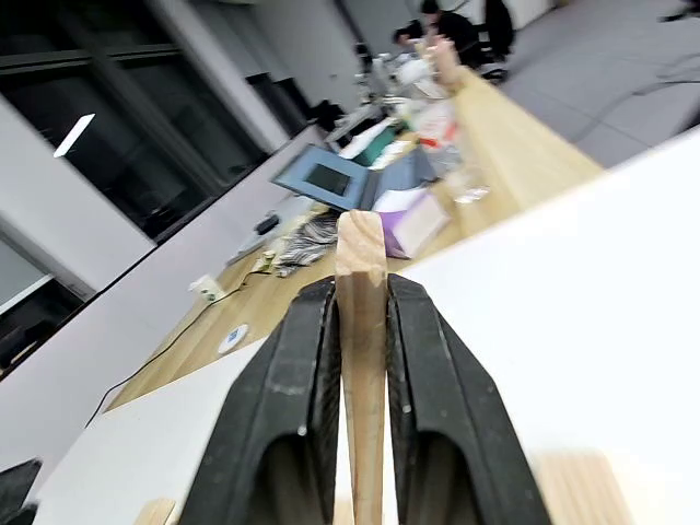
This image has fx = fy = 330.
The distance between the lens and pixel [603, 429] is 8 inches.
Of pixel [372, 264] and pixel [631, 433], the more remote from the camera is pixel [631, 433].
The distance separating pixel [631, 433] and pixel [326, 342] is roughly 8 inches.
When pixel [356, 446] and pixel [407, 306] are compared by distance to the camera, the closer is pixel [407, 306].
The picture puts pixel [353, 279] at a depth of 3 inches.
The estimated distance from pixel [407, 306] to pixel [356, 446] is 2 inches.
